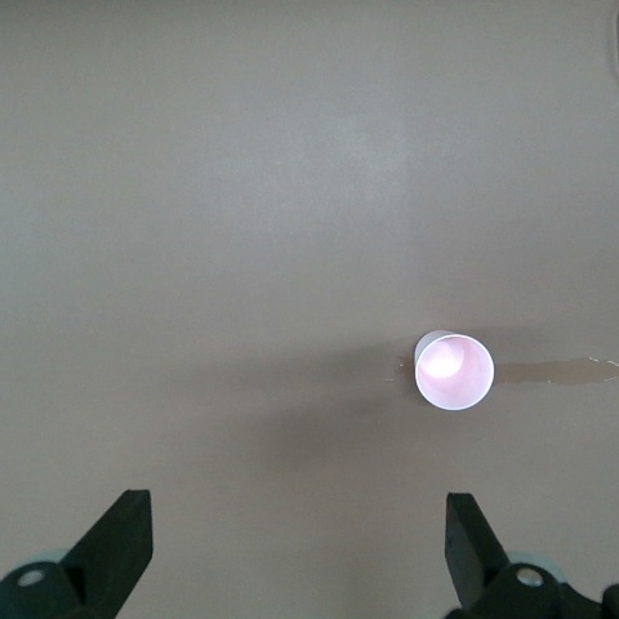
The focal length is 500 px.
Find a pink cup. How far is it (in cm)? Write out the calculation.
Location: (453, 364)
Endpoints: (415, 370), (493, 370)
Apparent size = 493 - 415 = 78 px
Actual size ≈ 8.5 cm
Depth = focal length * actual size / apparent size = 500 * 8.5 / 78 = 54.5 cm
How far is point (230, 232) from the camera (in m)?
0.55
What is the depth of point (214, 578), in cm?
61.7
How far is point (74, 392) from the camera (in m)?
0.58
